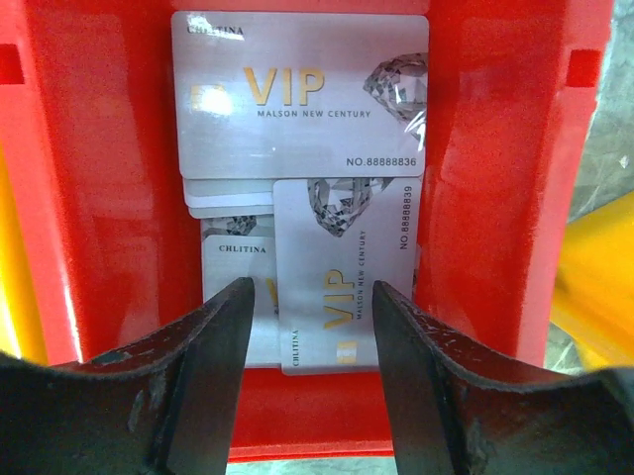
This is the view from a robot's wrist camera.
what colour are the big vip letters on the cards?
the vip letters are gold.
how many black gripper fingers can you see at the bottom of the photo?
there are two black gripper fingers.
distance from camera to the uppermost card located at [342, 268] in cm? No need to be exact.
15 cm
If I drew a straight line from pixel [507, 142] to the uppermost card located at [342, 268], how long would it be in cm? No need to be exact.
7 cm
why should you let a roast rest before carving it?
resting helps the meat hold on to its juices when you cut it.
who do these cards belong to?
can't tell from the photo
